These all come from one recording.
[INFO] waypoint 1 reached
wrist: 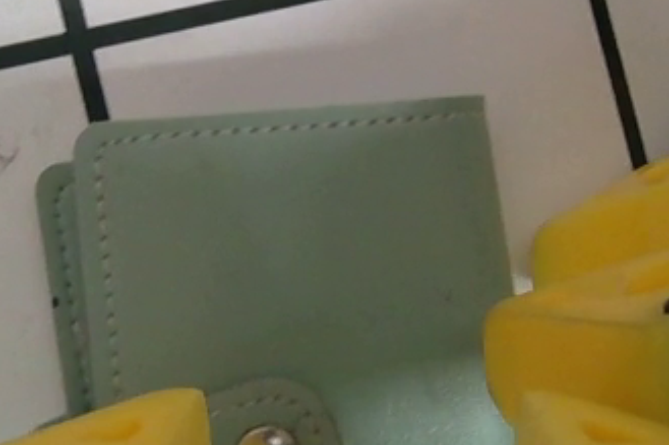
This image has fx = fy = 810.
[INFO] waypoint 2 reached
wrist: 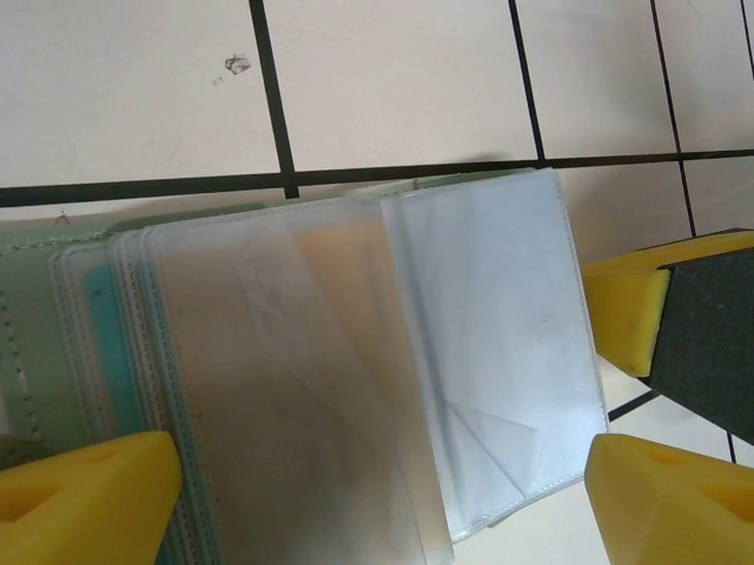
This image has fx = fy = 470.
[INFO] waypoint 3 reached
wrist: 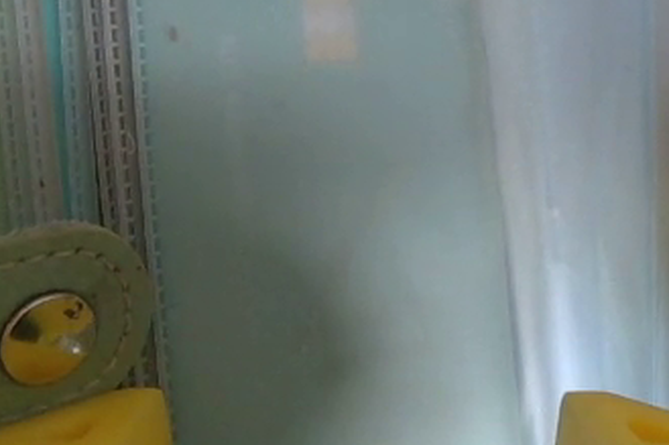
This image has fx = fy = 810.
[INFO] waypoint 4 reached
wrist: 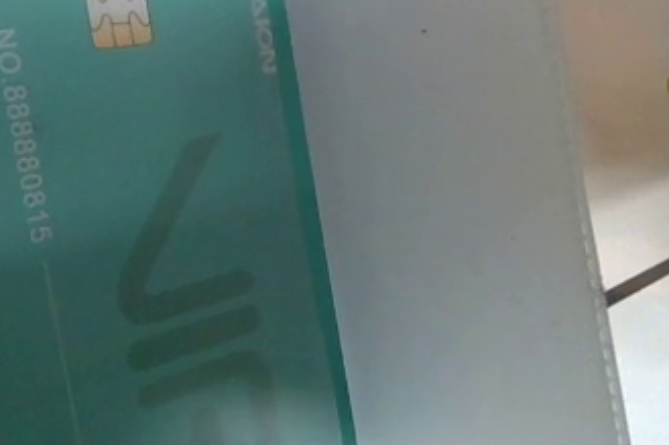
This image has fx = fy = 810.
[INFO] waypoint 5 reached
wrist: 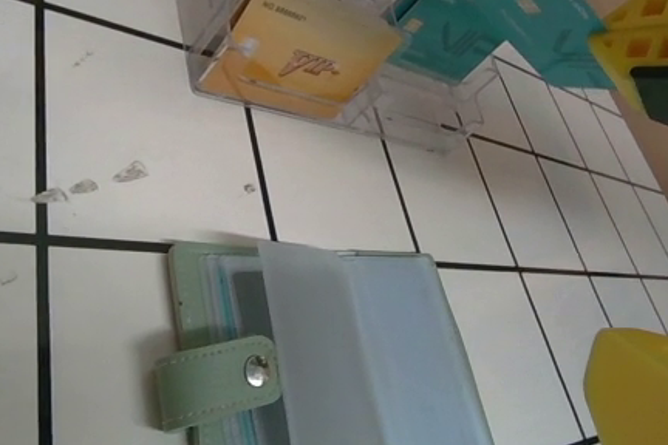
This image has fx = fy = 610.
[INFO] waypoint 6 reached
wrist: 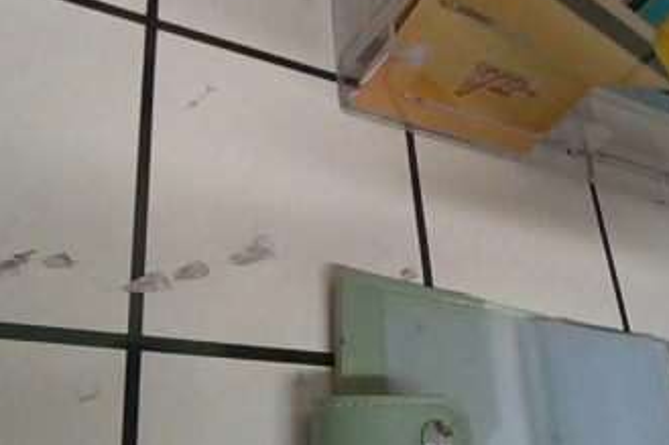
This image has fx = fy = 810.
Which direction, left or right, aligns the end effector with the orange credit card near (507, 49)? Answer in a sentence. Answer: I'd say right.
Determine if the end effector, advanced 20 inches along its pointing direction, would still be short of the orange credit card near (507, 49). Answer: nope
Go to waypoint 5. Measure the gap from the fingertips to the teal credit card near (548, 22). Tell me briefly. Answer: Close to 9.4 inches.
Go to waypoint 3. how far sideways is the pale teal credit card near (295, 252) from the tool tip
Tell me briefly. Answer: Maybe 0.4 inches left.
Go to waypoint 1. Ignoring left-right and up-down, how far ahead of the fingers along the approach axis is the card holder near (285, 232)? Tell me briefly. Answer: 1.5 inches from the fingertips.
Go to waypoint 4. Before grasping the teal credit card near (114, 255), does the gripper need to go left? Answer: yep
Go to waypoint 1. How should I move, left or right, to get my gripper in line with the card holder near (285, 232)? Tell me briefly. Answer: Easy: left.
